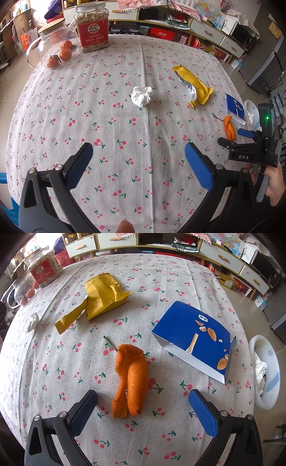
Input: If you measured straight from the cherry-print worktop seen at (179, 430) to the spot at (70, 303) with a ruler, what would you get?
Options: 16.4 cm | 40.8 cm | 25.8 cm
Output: 25.8 cm
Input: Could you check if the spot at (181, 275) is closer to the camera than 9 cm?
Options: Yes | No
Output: No
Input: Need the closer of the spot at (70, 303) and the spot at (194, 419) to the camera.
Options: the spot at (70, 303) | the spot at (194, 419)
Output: the spot at (194, 419)
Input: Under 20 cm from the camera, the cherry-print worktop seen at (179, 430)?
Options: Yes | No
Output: Yes
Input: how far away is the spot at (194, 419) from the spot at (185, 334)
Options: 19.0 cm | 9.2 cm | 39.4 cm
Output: 9.2 cm
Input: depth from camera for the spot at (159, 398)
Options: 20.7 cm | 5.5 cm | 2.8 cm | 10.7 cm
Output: 10.7 cm
